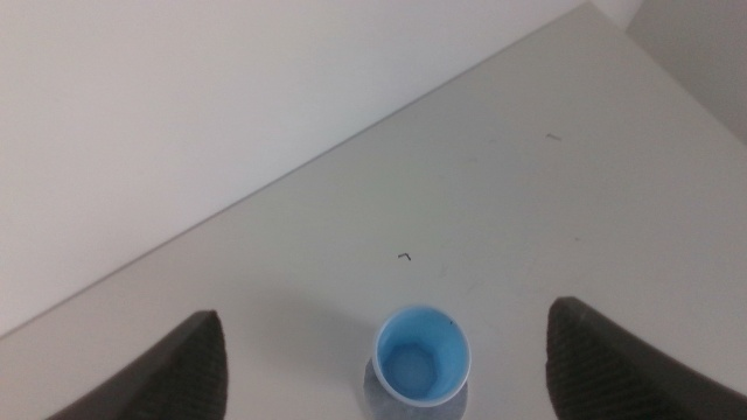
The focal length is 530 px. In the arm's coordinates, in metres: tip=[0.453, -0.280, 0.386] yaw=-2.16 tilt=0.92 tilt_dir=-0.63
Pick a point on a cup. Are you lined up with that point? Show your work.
Cup: pixel (421, 357)
Spot straight below the gripper: below the image
Error right in the image ≈ 0.047 m
Error up in the image ≈ 0.089 m
Image right, in the arm's axes = (cos(yaw), sin(yaw)) = (cos(-2.16), sin(-2.16)) = (-0.556, -0.831)
Image up, in the arm's axes = (-sin(yaw), cos(yaw)) = (0.831, -0.556)
Move = error right × image right + error up × image up = 0.047 × (-0.556, -0.831) + 0.089 × (0.831, -0.556) = (0.048, -0.089) m
Goal = tip + move = (0.453, -0.280) + (0.048, -0.089) = (0.501, -0.369) m
Length of the move = √(0.048² + (-0.089)²) = 0.101 m
Lined up (within 0.02 m)? 0.101 ≥ 0.02, so no
